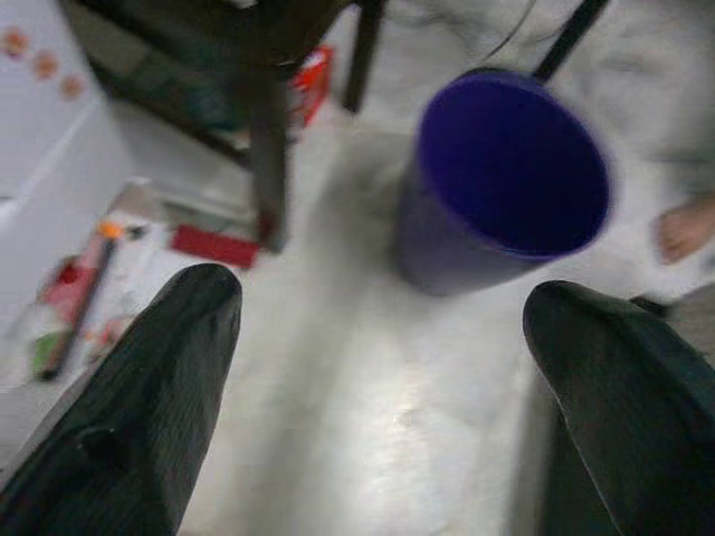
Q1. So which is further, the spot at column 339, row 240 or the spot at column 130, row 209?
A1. The spot at column 339, row 240.

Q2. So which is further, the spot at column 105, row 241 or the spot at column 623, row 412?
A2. The spot at column 105, row 241.

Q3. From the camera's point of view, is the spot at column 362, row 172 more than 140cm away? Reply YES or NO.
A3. NO.

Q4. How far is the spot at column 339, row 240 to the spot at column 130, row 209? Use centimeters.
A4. 34.4cm.

